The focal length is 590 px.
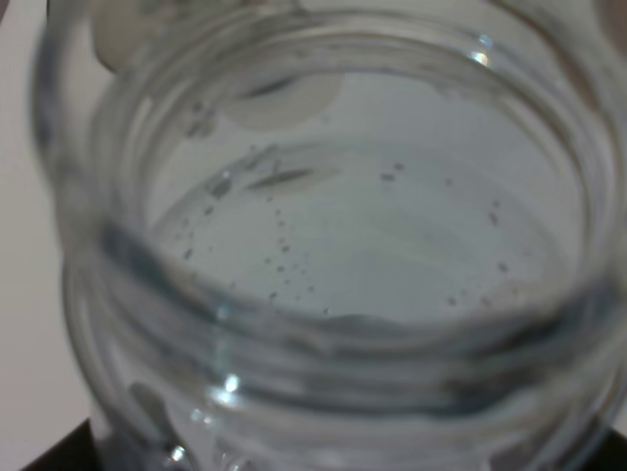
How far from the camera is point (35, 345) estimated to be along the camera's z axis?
27.9 centimetres

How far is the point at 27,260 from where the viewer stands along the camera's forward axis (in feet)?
0.93

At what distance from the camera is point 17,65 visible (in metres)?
0.29

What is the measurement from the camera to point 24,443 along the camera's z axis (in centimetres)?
27.9

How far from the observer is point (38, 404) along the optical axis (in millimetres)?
276

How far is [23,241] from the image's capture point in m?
0.29
